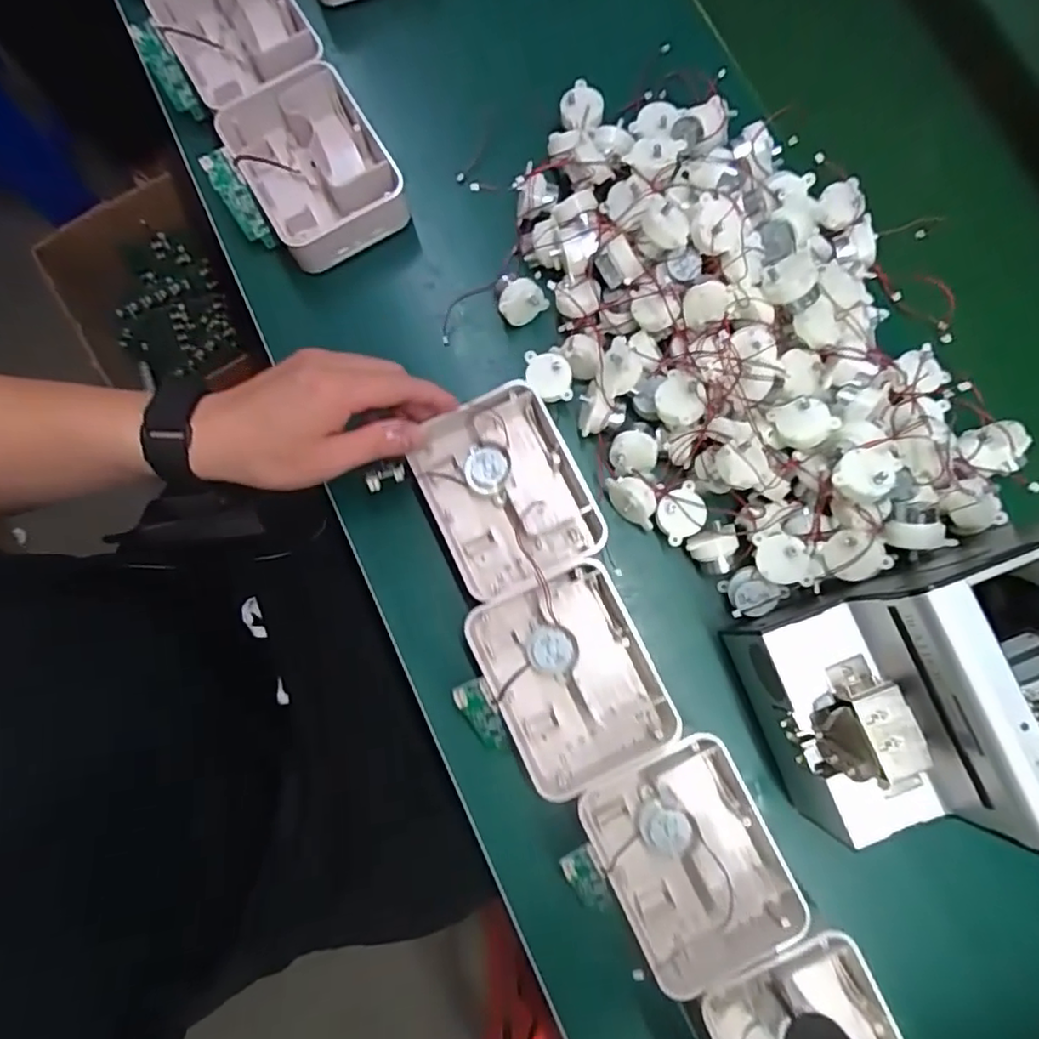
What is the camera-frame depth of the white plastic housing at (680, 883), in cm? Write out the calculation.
Edges: (640, 766), (746, 974)
True span parallel to the image plane: about 14.5 cm
Span in the image = sqrt((746 - 640)^2 + (974 - 766)^2) = 233 px
Focal length: about 620 px
Depth = focal length * true span / span in the image = 620 * 14.5 / 233 = 38.6 cm
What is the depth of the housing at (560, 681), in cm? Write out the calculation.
Edges: (528, 589), (615, 769)
True span parallel to the image plane: about 13.1 cm
Span in the image = sqrt((615 - 528)^2 + (769 - 589)^2) = 200 px
Depth = focal length * true span / span in the image = 620 * 13.1 / 200 = 40.6 cm
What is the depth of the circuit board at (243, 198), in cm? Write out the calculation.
Edges: (210, 153), (269, 249)
True span parallel to the image plane: about 8.5 cm
Span in the image = sqrt((269 - 210)^2 + (249 - 153)^2) = 113 px
Depth = focal length * true span / span in the image = 620 * 8.5 / 113 = 46.6 cm
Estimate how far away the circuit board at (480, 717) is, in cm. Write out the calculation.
Edges: (468, 680), (498, 749)
True span parallel to the image plane: about 4.8 cm
Span in the image = sqrt((498 - 468)^2 + (749 - 680)^2) = 75 px
Depth = focal length * true span / span in the image = 620 * 4.8 / 75 = 39.7 cm
